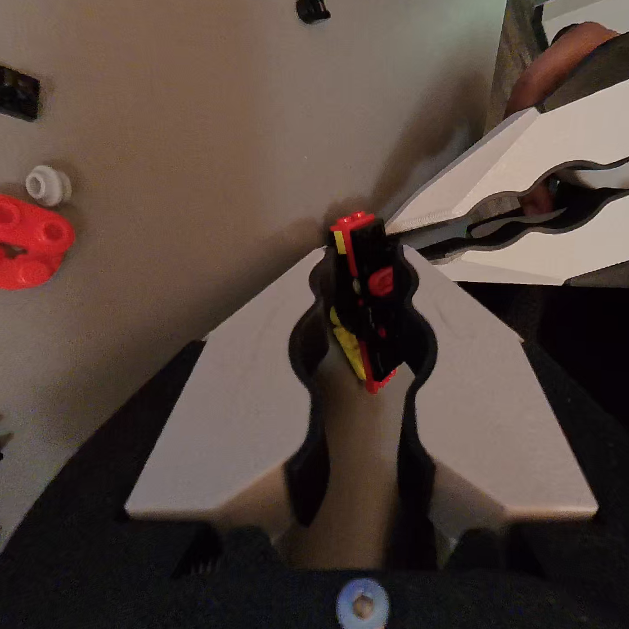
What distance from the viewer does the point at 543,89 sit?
170 mm

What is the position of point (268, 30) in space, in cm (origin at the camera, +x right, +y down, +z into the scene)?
(-1.3, -8.8, 14.0)

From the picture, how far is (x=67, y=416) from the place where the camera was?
0.103m

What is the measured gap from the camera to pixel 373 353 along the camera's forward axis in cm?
15.3

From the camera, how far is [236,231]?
0.436ft

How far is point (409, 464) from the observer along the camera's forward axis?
194mm

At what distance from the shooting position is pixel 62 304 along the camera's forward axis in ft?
0.334

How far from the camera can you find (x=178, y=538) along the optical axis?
0.211 ft

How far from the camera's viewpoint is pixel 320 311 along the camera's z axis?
0.106 m

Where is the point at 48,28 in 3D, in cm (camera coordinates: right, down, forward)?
(-5.3, -5.9, 9.9)

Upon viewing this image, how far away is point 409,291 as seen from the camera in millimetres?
124

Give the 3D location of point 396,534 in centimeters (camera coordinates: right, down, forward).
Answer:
(3.7, 9.3, 19.3)
